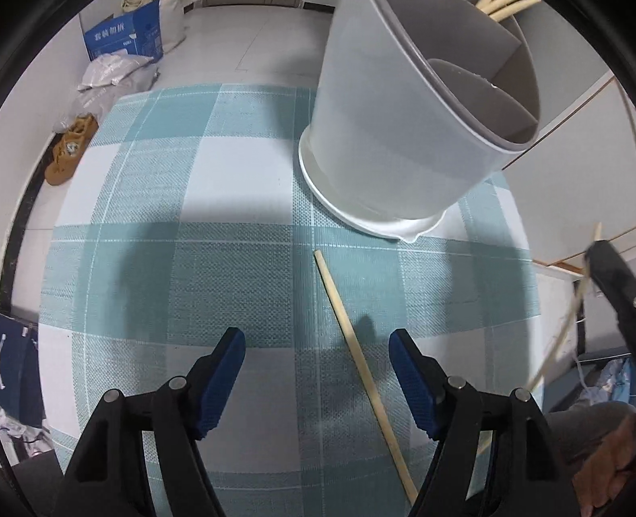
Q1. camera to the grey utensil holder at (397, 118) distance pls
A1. It's about 7.6 centimeters away.

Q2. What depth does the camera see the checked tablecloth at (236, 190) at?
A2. 15.1 centimeters or so.

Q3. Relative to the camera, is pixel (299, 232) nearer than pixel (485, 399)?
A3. no

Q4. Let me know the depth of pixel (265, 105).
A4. Somewhere near 18.3 centimeters.

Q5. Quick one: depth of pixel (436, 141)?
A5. 7.6 centimeters or so.

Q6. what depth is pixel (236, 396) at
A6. It's 11.2 centimeters away.

